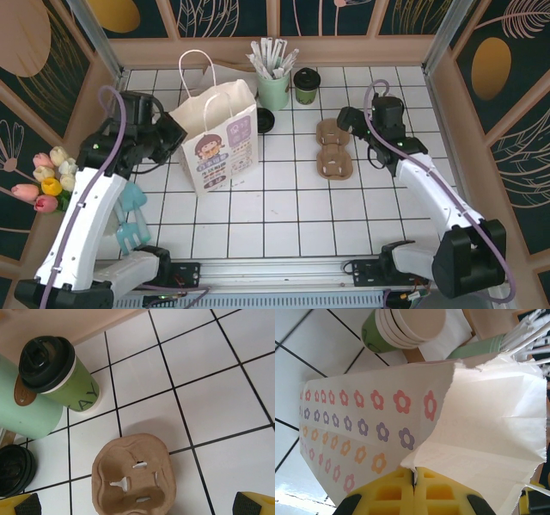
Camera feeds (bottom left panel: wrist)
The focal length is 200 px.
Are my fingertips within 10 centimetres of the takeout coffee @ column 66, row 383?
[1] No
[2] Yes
[1]
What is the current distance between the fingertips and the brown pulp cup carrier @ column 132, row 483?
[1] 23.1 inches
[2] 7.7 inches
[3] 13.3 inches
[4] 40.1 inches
[2]
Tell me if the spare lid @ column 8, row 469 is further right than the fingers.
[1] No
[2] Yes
[1]
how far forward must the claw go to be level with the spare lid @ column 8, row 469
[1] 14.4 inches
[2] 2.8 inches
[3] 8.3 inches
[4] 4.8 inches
[3]
